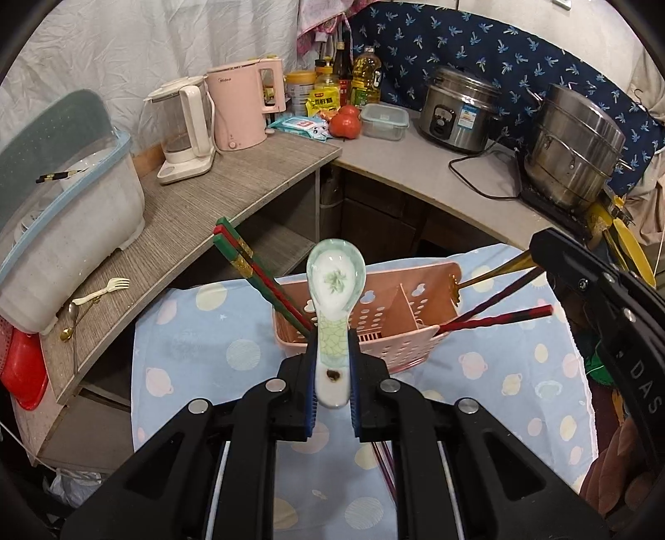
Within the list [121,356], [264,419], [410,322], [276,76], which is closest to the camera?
[264,419]

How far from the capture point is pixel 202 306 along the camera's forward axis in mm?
350

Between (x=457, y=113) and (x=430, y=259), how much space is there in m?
0.506

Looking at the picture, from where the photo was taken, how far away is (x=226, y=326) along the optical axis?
13.29 inches

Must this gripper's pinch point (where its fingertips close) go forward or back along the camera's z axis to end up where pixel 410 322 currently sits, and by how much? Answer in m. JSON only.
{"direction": "forward", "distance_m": 0.125}

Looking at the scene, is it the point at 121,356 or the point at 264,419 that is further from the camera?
the point at 121,356

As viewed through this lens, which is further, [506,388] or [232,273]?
[232,273]

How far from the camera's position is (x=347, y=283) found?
0.157 meters

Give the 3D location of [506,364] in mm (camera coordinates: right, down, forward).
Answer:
(266, 146, 307)

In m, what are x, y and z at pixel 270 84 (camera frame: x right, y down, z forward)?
(-0.162, -0.480, 0.522)

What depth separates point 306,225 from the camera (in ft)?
2.702

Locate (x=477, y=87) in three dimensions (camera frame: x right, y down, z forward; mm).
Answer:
(411, -519, 502)

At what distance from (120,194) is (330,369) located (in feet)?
1.380

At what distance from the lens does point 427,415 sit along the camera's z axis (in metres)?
0.062

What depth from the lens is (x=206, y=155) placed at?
51.1 centimetres

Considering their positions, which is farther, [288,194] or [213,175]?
[288,194]

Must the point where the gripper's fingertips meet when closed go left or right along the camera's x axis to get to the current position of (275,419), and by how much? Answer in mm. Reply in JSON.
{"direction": "left", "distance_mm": 17}

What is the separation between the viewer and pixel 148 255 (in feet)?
1.165

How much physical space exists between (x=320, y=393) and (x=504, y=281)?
436 millimetres

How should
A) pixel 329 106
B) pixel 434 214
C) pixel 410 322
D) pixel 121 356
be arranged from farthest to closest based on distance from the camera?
pixel 329 106, pixel 434 214, pixel 121 356, pixel 410 322

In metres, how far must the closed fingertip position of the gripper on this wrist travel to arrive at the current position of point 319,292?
0.030

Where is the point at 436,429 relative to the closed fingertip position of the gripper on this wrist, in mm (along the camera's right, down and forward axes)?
(32, 15, -67)

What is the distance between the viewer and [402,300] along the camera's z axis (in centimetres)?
26.0

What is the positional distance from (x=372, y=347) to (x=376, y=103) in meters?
0.911

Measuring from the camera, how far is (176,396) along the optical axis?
0.272 metres

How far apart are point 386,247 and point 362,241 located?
9.6 centimetres

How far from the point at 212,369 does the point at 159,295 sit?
16.2 cm
